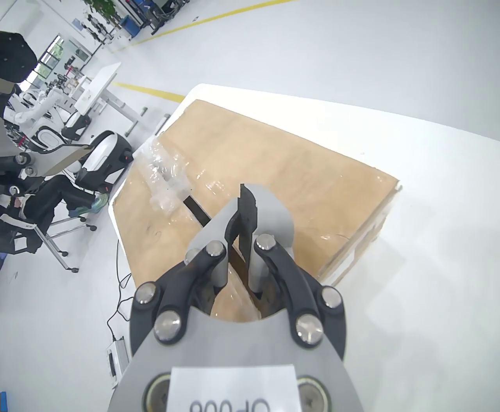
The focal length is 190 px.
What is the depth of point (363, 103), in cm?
100.9
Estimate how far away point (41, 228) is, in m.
1.540
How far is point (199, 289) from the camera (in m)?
0.074
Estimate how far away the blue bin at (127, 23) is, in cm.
447.0
